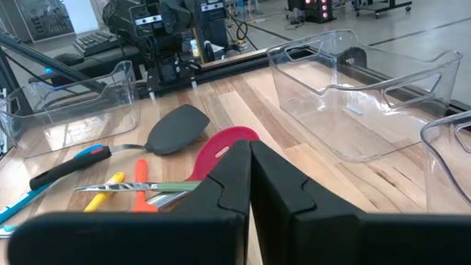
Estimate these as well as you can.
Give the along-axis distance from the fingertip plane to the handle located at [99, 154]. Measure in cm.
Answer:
Approx. 30.7 cm.
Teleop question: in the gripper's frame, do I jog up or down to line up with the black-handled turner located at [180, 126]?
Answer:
In the end effector's frame, the vertical direction toward the black-handled turner located at [180, 126] is down.
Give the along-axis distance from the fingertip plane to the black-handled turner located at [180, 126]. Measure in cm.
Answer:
Approx. 36.6 cm.
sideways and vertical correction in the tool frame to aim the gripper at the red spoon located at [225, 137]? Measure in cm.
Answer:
To center the red spoon located at [225, 137] on the tool axis, the gripper moves 0.5 cm left and 13.3 cm down.
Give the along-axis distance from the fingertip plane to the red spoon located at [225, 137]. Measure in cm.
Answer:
Approx. 26.6 cm.
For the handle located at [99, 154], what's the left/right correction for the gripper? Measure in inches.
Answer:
7.9 in left to line up with the handle located at [99, 154].
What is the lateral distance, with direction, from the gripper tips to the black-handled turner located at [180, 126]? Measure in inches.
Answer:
Around 3.2 in left.
